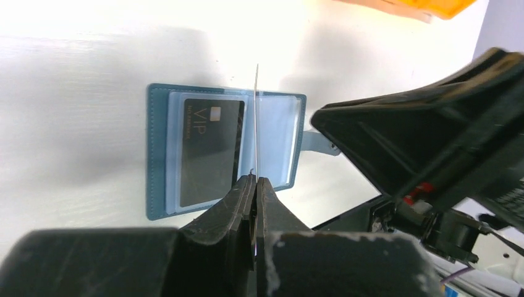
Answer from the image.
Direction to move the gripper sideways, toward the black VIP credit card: left.
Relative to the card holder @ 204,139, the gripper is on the right.
